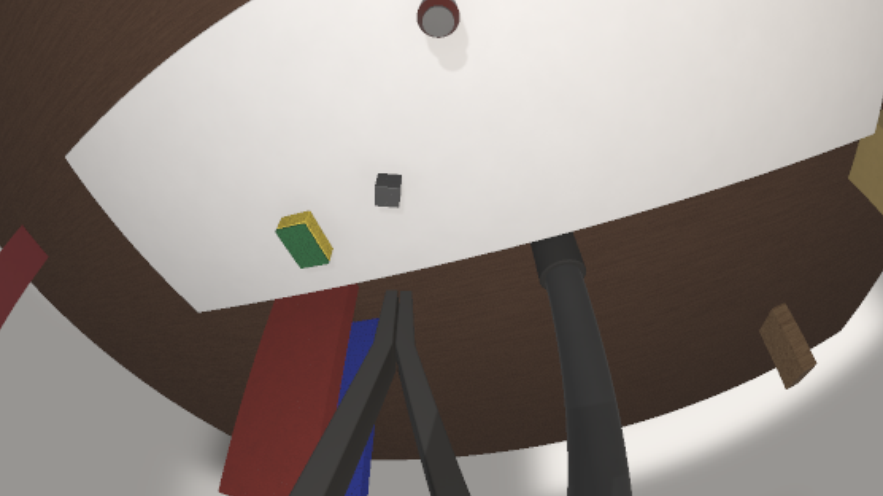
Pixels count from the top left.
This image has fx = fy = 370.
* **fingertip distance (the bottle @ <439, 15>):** 29 centimeters
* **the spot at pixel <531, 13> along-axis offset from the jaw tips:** 37 centimeters
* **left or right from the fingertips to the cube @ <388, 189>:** left
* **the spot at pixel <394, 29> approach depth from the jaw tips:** 37 centimeters
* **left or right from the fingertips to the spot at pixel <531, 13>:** right
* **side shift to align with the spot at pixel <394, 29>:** 4 centimeters to the left
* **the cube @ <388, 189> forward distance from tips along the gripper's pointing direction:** 34 centimeters
